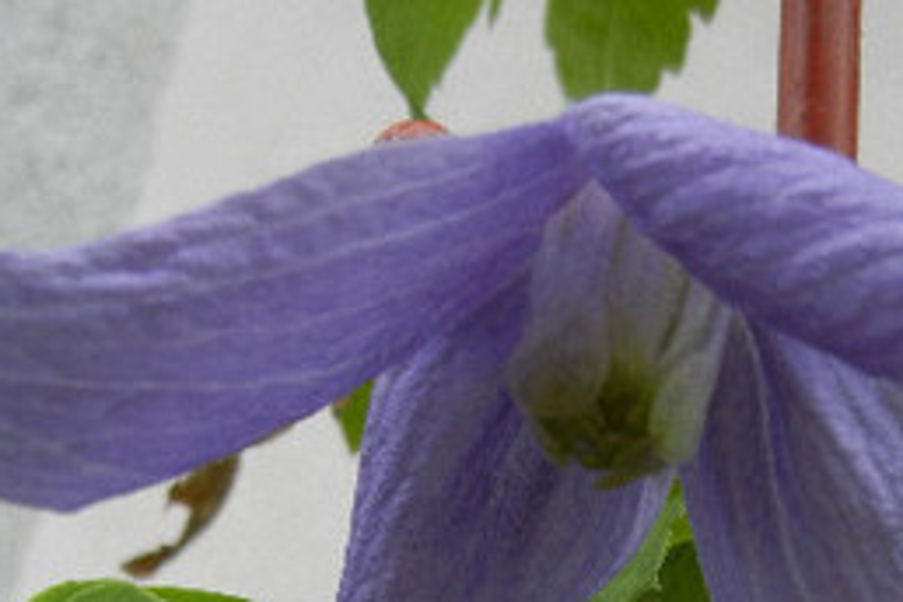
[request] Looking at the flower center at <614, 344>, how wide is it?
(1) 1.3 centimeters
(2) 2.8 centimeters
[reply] 1
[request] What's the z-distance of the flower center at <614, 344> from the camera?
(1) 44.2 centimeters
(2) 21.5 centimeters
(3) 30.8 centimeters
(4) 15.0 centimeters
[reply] 4
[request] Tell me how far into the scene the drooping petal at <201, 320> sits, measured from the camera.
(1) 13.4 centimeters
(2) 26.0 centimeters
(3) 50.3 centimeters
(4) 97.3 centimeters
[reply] 1
